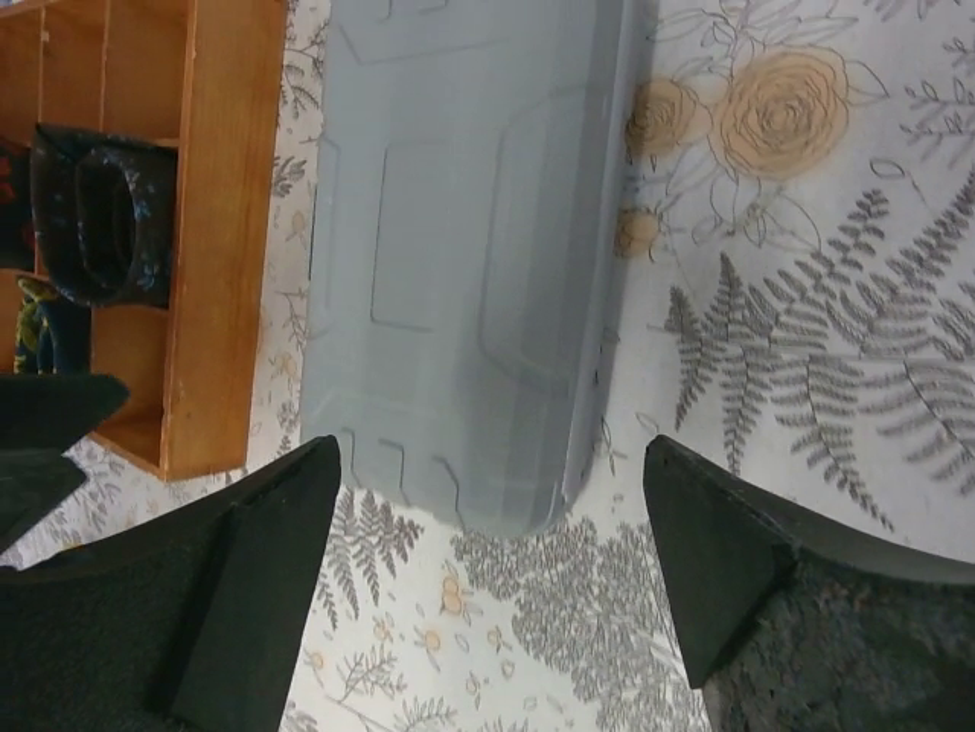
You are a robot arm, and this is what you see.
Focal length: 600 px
<question>How far from the tips of my gripper is the grey case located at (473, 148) in cm? Leave out the unit.</question>
<answer>9.8</answer>
